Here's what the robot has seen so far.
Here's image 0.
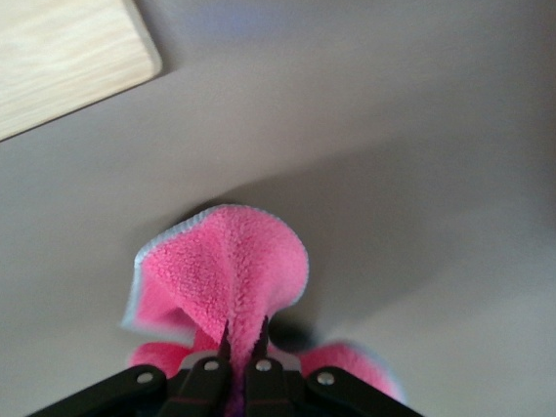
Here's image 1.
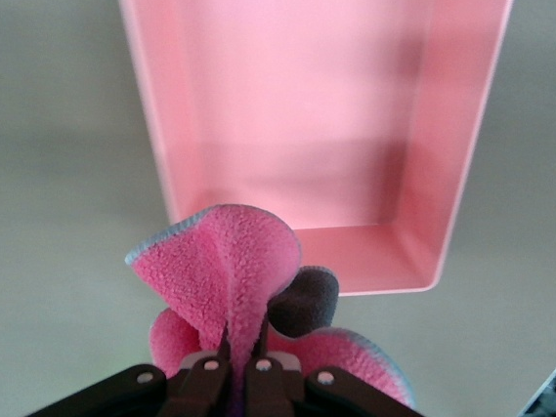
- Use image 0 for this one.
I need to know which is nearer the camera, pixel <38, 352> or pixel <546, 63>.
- pixel <546, 63>
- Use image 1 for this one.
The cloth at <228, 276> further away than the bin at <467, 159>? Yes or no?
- no
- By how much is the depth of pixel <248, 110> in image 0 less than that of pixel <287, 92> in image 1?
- 17.7 cm
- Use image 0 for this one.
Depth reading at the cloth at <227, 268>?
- 15.8 cm
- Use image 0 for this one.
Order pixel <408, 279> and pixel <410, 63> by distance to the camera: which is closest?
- pixel <410, 63>
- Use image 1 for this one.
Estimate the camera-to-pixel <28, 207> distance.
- 41.7 cm
